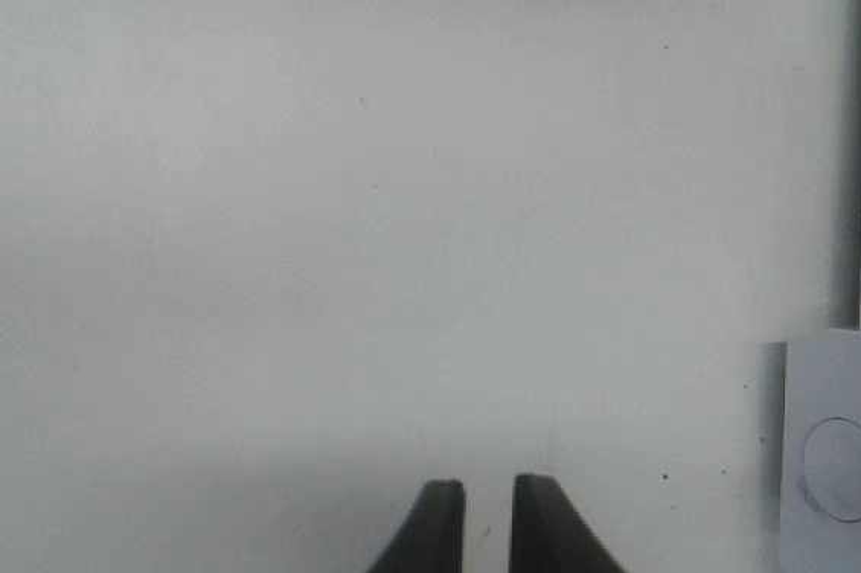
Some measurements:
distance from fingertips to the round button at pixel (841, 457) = 19 centimeters.
